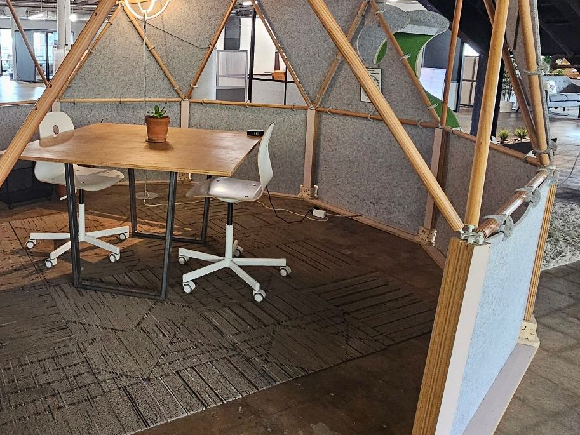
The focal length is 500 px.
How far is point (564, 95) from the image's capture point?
586 inches

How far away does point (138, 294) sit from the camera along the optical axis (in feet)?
11.5

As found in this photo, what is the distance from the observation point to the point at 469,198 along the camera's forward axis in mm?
2072

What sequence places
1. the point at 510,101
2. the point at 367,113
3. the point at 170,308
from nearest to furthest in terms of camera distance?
the point at 170,308
the point at 367,113
the point at 510,101

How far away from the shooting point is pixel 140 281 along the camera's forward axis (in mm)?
3722

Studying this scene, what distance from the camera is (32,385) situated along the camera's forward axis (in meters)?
2.52

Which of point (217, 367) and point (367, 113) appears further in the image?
point (367, 113)

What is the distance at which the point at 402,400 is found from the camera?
288 centimetres

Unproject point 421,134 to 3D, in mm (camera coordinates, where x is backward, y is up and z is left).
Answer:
(-4960, 831, -1158)

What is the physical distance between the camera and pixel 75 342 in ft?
9.55

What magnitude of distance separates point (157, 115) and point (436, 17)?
86.4 inches

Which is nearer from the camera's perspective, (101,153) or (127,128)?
(101,153)

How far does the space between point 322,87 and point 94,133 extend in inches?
105

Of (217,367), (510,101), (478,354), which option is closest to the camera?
(478,354)

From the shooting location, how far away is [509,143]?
6503 millimetres

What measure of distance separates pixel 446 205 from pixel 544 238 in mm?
1718

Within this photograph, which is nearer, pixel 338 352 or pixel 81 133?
pixel 338 352

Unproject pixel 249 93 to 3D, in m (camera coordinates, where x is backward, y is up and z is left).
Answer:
(-7.26, 1.89, 0.66)

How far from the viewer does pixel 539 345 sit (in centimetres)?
361

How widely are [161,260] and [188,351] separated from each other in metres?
1.33

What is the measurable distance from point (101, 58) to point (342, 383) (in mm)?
4785

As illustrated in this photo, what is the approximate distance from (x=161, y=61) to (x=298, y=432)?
189 inches

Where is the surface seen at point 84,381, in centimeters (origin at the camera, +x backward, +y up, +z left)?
(-261, -86, 111)
